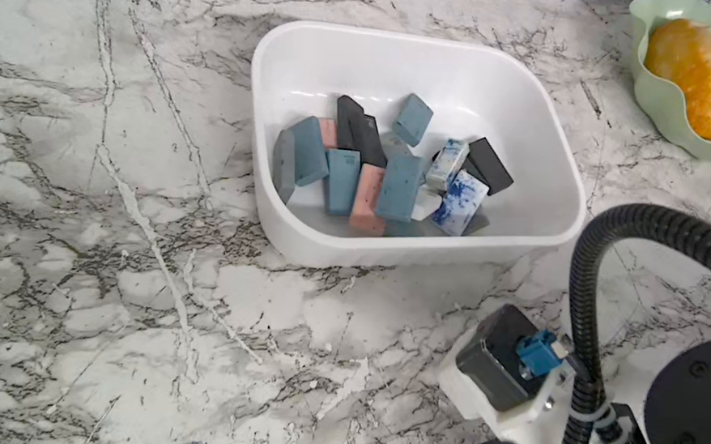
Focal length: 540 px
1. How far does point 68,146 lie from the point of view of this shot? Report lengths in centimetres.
33.8 centimetres
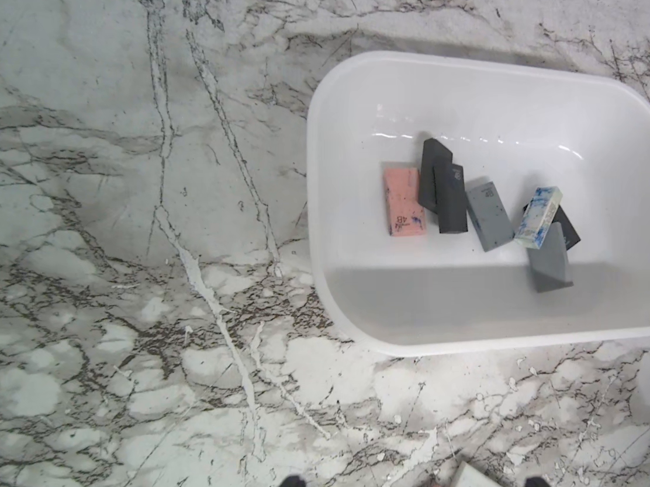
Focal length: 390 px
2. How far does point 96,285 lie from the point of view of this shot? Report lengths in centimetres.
25.2 centimetres
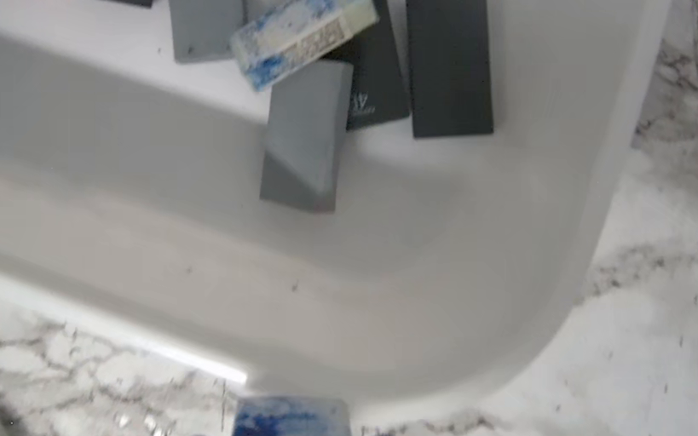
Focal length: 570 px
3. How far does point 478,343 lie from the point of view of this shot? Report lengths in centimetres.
14.5 centimetres
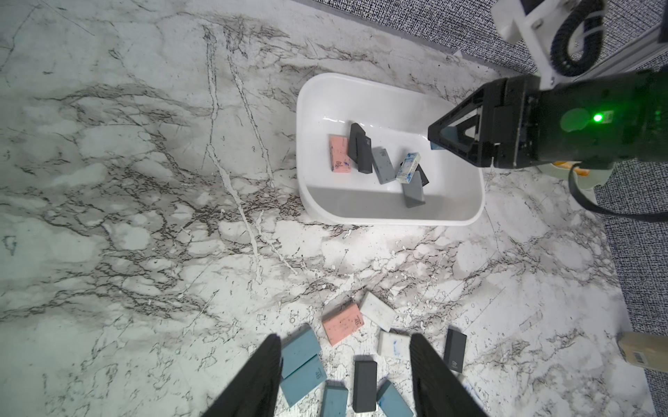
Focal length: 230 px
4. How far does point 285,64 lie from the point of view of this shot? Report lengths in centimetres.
31.1 centimetres
